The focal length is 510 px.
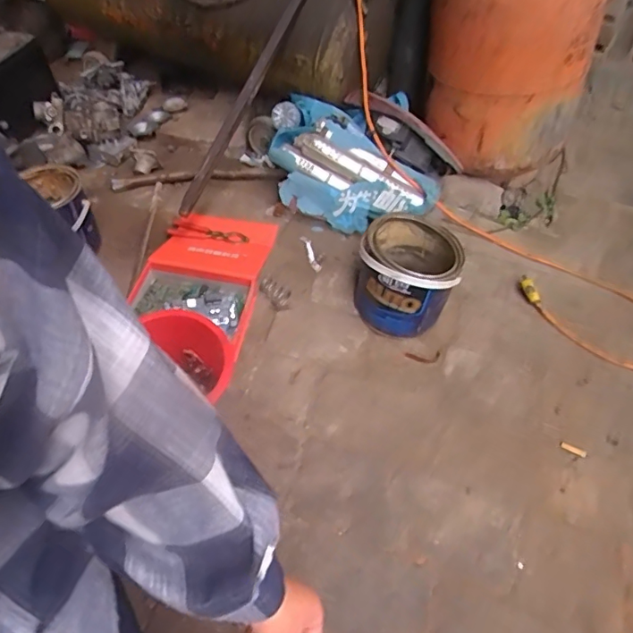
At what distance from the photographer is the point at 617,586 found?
68.2 centimetres

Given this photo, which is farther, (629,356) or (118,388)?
(629,356)

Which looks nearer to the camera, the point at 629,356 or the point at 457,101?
the point at 629,356

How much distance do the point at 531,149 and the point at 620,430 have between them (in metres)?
0.55

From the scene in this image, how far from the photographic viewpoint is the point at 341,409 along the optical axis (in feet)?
2.69

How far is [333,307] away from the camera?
94.8 centimetres

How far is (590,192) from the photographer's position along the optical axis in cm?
115.8

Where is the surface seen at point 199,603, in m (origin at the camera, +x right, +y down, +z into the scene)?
(-0.087, 0.209, 0.393)

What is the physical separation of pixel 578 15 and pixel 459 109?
0.26m

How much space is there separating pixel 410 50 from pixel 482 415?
87.5 cm

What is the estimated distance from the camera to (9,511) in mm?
358

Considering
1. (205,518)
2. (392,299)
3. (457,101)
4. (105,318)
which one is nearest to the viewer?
(105,318)

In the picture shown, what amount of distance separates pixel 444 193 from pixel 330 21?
0.43m

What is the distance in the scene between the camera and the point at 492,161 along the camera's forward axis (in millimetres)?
1072

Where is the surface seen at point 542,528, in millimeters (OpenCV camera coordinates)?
(285, 268, 717)

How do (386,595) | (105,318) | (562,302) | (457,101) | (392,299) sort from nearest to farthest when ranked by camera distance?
(105,318) → (386,595) → (392,299) → (562,302) → (457,101)

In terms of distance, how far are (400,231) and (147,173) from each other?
2.022 feet

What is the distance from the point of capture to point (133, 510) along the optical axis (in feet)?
1.21

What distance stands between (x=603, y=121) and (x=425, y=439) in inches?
39.83

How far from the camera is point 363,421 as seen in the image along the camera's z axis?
805mm

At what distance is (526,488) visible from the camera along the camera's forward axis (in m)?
0.75

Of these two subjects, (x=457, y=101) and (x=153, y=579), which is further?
(x=457, y=101)

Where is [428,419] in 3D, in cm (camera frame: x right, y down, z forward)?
(16.4, 15.1, 80.7)
